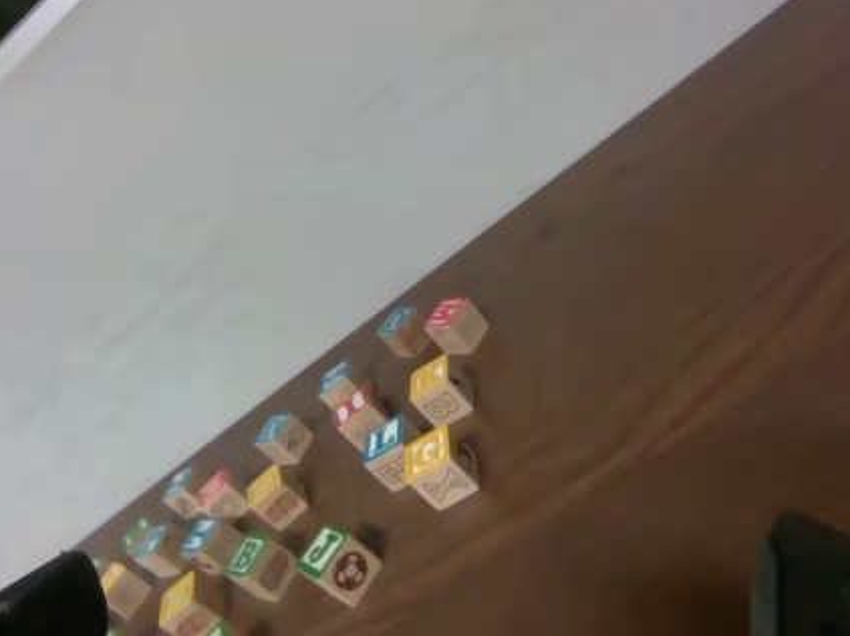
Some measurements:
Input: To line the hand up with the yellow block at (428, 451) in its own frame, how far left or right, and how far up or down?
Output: 0.3 inches to the right / 5.1 inches down
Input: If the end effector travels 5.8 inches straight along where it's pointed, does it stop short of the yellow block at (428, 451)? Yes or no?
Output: yes
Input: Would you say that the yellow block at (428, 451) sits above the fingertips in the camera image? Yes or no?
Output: yes
